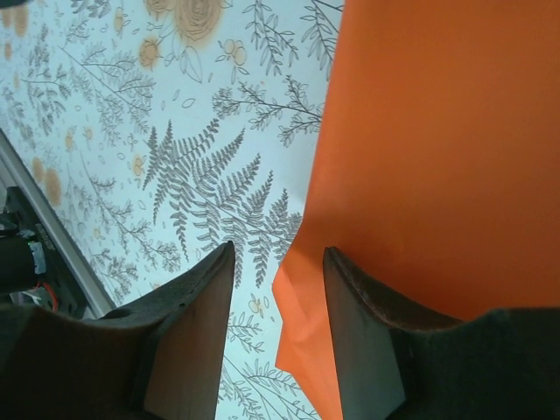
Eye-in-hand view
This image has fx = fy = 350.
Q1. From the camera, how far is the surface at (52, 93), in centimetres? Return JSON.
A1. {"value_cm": 33.4}

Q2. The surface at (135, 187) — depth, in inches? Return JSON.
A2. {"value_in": 10.5}

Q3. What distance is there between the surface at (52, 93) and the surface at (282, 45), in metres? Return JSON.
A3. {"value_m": 0.278}

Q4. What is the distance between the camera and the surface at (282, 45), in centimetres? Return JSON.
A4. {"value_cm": 17.3}

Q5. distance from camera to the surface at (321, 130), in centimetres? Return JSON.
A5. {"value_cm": 15.2}

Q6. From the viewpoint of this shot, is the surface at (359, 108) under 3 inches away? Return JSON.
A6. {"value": false}

